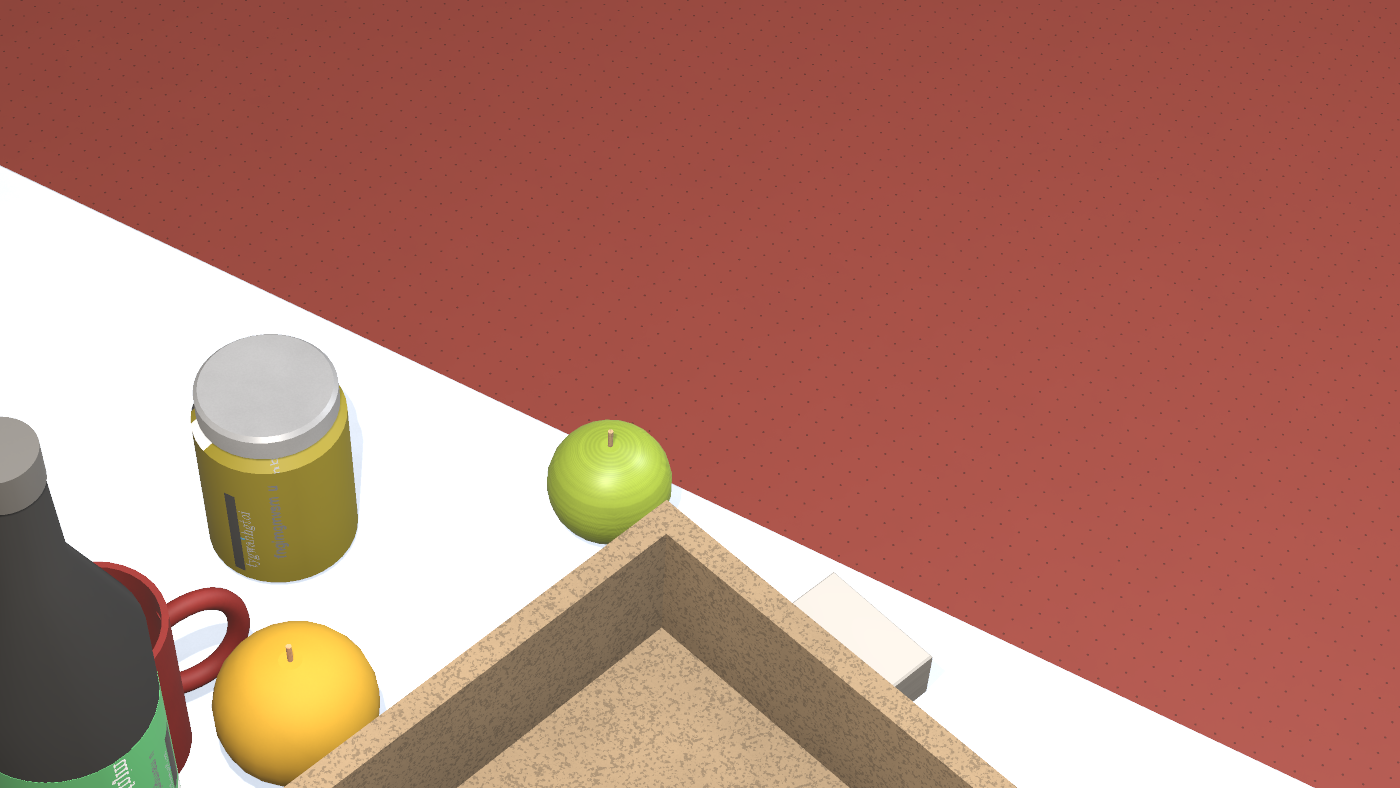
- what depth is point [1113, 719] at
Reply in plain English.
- Approximately 1192 mm.
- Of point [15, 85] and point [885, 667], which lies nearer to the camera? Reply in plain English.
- Point [885, 667], I think.
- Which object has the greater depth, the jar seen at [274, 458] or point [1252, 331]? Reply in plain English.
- The more distant is point [1252, 331].
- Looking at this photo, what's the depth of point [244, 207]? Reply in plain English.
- It's 2220 mm away.
